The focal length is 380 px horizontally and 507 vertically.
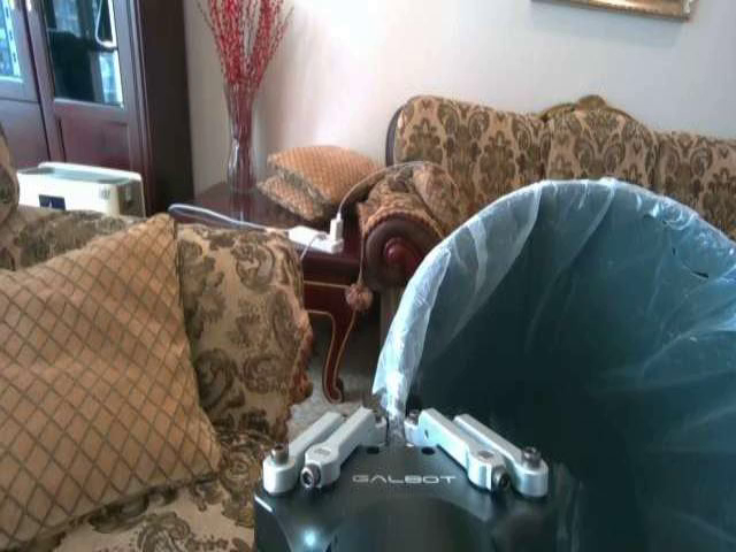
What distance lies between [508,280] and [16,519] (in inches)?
26.40

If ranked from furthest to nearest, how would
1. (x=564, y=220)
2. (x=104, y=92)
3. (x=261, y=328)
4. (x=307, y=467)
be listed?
(x=104, y=92) → (x=261, y=328) → (x=564, y=220) → (x=307, y=467)

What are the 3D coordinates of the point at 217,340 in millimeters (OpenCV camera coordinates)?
(-316, 96, 758)

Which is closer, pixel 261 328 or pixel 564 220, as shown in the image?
pixel 564 220

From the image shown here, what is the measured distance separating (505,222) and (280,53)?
2.033m

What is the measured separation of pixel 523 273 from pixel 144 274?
0.711 m

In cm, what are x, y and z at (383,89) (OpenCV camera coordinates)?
(5.5, -75.8, 200.0)

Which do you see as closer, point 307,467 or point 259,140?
point 307,467

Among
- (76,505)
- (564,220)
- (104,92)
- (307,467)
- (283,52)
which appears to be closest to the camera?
(307,467)

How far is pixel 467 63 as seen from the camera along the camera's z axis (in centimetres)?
197.2

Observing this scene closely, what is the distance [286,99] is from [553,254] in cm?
200.4

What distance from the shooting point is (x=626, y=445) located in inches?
9.67

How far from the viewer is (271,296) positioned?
0.787 metres

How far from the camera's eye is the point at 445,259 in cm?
20.3

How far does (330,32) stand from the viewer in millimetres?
1940

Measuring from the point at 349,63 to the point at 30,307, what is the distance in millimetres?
1675

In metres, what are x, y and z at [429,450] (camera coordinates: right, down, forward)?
(0.022, 0.051, 0.148)

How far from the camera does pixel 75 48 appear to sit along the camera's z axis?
5.435 feet

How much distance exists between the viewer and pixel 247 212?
1.667 meters

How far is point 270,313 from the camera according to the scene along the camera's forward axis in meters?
0.777

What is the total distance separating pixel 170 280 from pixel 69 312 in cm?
16.2

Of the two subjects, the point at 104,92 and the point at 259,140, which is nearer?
the point at 104,92

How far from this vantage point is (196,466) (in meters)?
0.610
